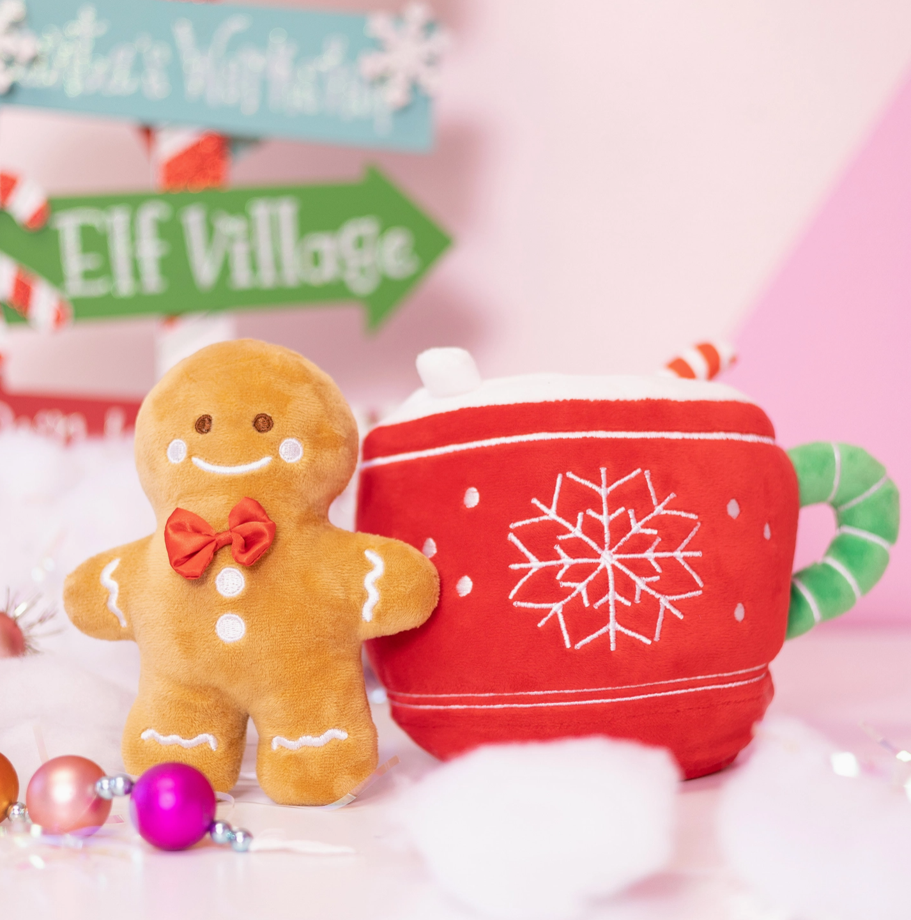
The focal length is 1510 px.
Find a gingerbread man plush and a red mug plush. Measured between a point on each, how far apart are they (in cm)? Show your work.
Gingerbread man plush: at (252, 579), depth: about 60.0 cm
Red mug plush: at (607, 555), depth: about 60.3 cm
Gap in the image plane: about 14.2 cm
Depth gap = 60.3 - 60.0 = 0.3 cm
Distance = sqrt(gap in the image plane^2 + depth gap^2) = sqrt(14.2^2 + 0.3^2) = 14.2 cm
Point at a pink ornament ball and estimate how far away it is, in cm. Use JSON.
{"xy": [172, 806], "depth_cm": 54.9}
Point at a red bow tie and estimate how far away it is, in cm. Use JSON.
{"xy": [207, 542], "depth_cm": 59.3}
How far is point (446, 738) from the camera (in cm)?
63.3
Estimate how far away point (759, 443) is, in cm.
64.3
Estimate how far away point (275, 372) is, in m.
0.623
